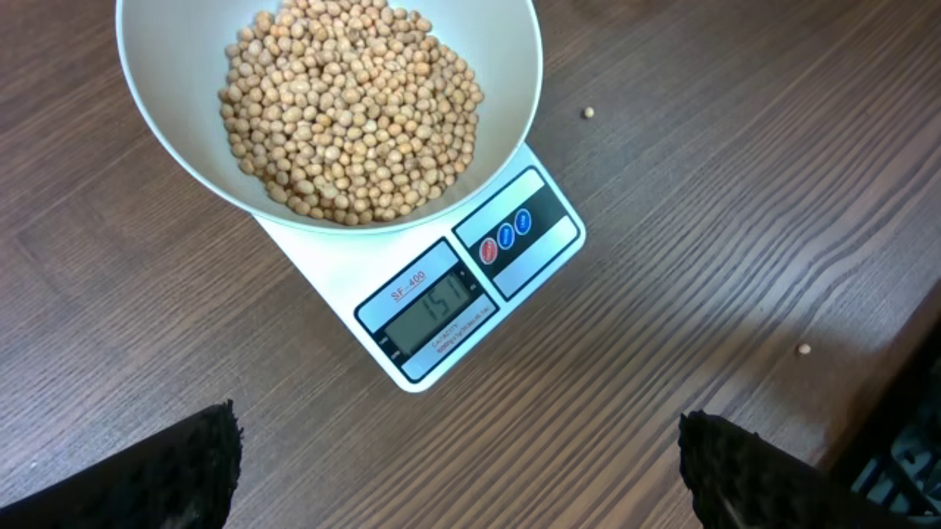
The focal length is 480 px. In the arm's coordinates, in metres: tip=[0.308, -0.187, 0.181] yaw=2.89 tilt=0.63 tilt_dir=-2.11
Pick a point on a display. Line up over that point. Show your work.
Display: pixel (446, 299)
Spot straight below the gripper: (405, 369)
Gap right in the picture ≈ 0.022 m
Gap up in the picture ≈ 0.040 m
Picture right, in the arm's axes = (cos(yaw), sin(yaw)) = (cos(2.89), sin(2.89)) = (-0.969, 0.249)
Picture up, in the arm's axes = (-sin(yaw), cos(yaw)) = (-0.249, -0.969)
Move = gap right * picture right + gap up * picture up = 0.022 * (-0.969, 0.249) + 0.040 * (-0.249, -0.969) = (-0.031, -0.033) m
Target = tip + move = (0.308, -0.187) + (-0.031, -0.033) = (0.277, -0.220) m
Distance to move = sqrt((-0.031)^2 + (-0.033)^2) = 0.045 m
Already lined up (within 0.02 m)? 0.045 >= 0.02, so no
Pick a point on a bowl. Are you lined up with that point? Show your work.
Bowl: pixel (174, 31)
Spot straight below the gripper: (405, 369)
Gap right in the picture ≈ -0.106 m
Gap up in the picture ≈ 0.146 m
Picture right, in the arm's axes = (cos(yaw), sin(yaw)) = (cos(2.89), sin(2.89)) = (-0.969, 0.249)
Picture up, in the arm's axes = (-sin(yaw), cos(yaw)) = (-0.249, -0.969)
Move = gap right * picture right + gap up * picture up = -0.106 * (-0.969, 0.249) + 0.146 * (-0.249, -0.969) = (0.066, -0.168) m
Target = tip + move = (0.308, -0.187) + (0.066, -0.168) = (0.374, -0.355) m
Distance to move = sqrt(0.066^2 + (-0.168)^2) = 0.180 m
Lined up (within 0.02 m)? 0.180 >= 0.02, so no
